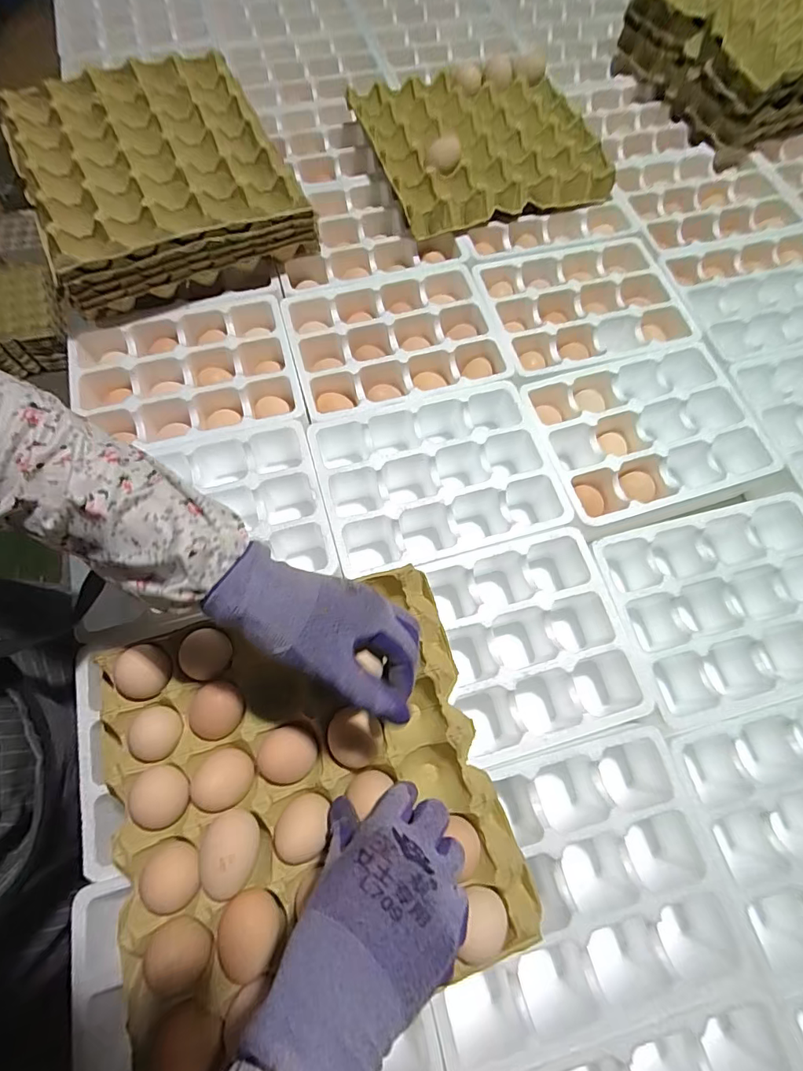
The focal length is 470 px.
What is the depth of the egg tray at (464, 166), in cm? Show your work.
Opposite edges: (347, 91), (611, 189)
True span ≈ 39.5 cm
Apparent span = √((611 - 347)² + (189 - 91)²) = 282 px
Distance = focal length × true span / apparent span = 470 × 39.5 / 282 = 65.8 cm
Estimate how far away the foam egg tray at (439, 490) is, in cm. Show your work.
Opposite edges: (324, 505), (541, 451)
True span ≈ 25.4 cm
Apparent span = √((541 - 324)² + (505 - 451)²) = 224 px
Distance = focal length × true span / apparent span = 470 × 25.4 / 224 = 53.3 cm
